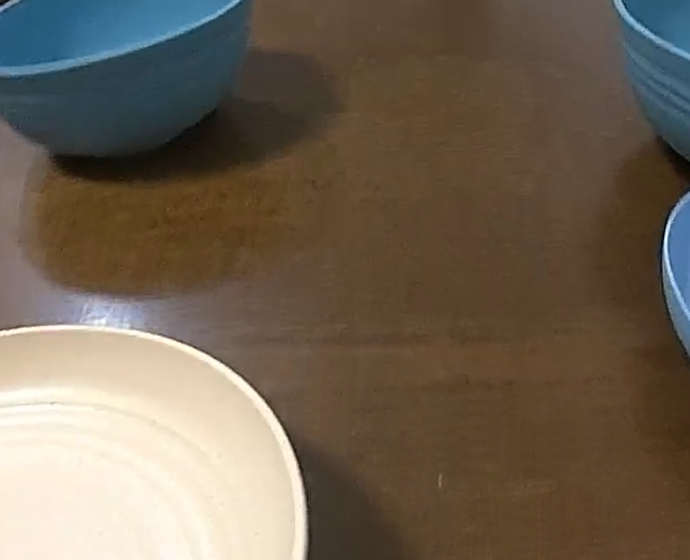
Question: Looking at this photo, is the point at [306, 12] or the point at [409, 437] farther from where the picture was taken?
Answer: I think the point at [306, 12].

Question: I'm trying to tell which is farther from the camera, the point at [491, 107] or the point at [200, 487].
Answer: Looks like the point at [491, 107].

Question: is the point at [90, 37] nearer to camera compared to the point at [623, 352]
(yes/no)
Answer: no

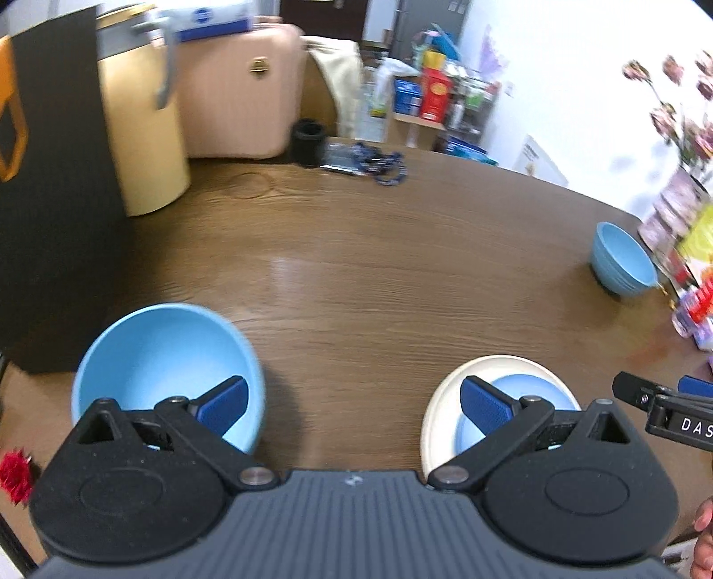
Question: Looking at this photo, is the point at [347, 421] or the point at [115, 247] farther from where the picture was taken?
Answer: I think the point at [115, 247].

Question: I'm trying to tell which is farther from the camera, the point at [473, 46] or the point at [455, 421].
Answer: Looks like the point at [473, 46].

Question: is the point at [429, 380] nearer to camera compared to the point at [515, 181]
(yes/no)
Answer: yes

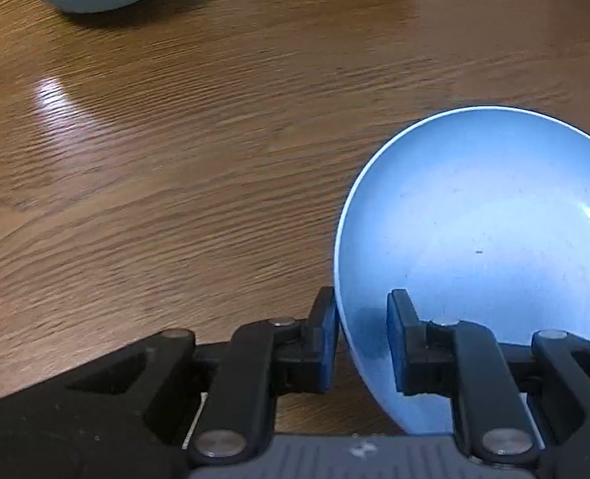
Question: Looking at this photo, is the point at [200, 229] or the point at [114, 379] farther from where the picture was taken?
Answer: I think the point at [200, 229].

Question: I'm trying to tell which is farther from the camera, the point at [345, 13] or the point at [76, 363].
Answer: Looks like the point at [345, 13].

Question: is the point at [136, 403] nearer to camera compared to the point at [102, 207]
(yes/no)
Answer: yes

